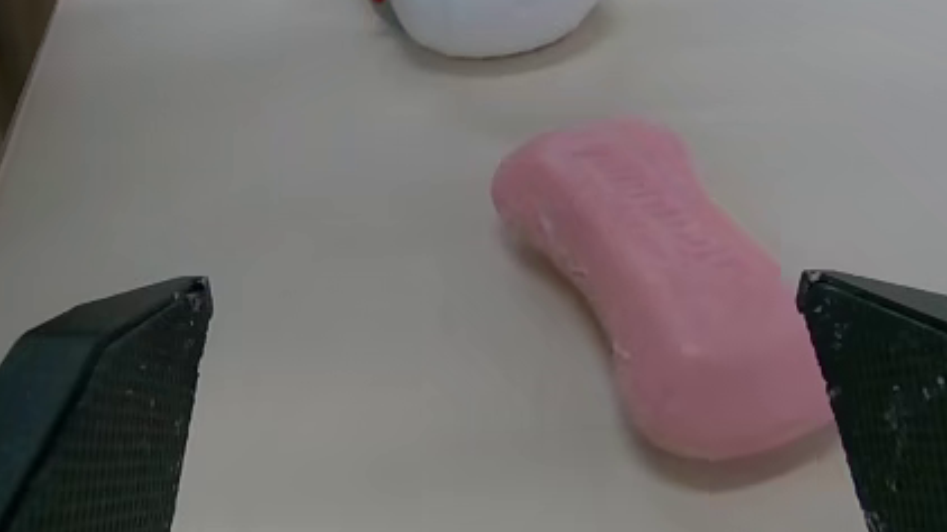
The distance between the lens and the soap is 154 millimetres.
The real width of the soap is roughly 36 millimetres.
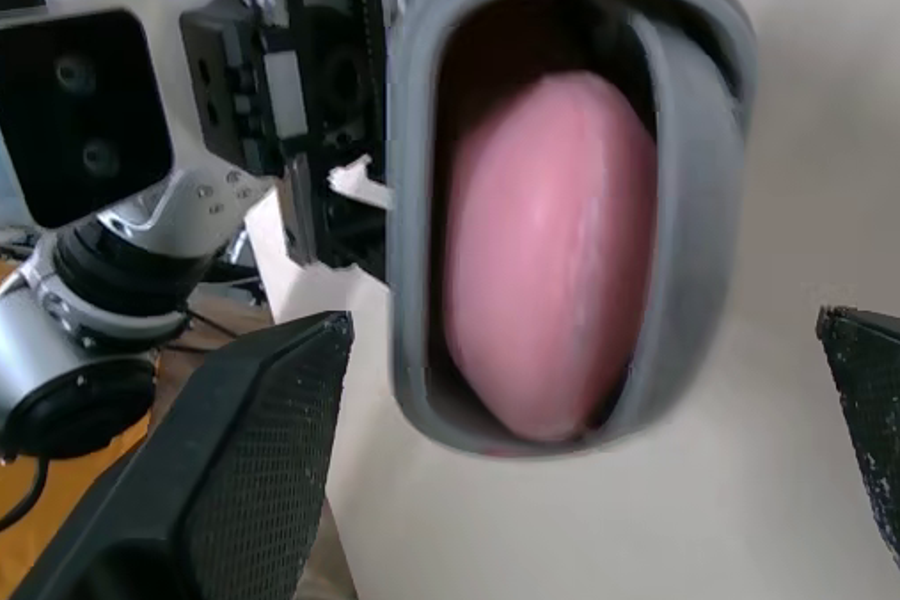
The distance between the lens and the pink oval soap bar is 73 millimetres.
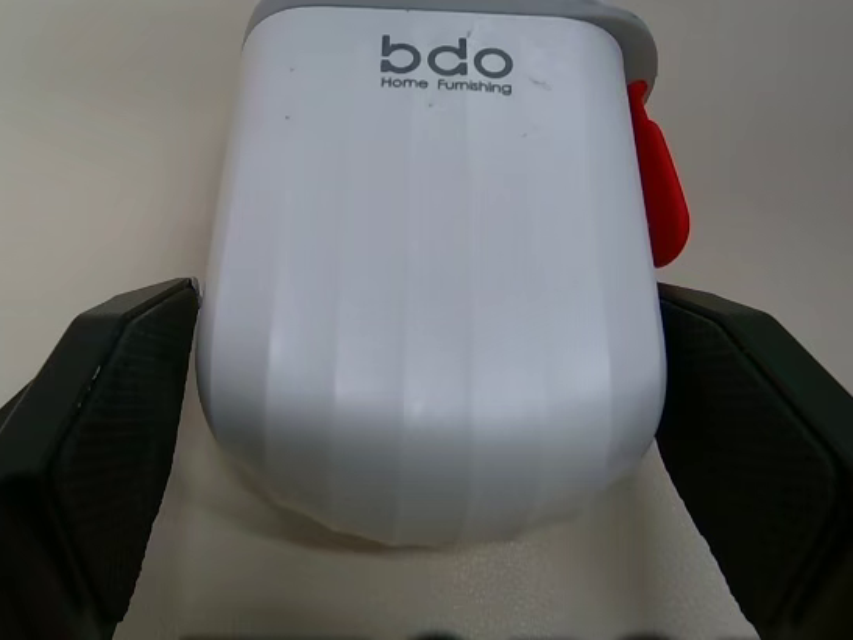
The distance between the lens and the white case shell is 70 millimetres.
